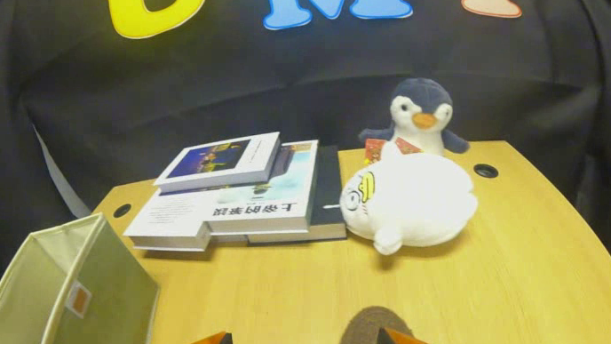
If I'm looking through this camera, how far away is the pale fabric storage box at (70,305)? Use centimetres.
about 19.4cm
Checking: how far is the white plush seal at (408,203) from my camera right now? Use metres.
about 0.357m
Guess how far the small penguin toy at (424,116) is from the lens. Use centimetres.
about 42.4cm
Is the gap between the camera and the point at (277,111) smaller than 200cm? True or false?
true
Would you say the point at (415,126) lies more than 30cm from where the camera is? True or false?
true
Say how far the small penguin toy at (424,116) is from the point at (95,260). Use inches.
about 20.0in
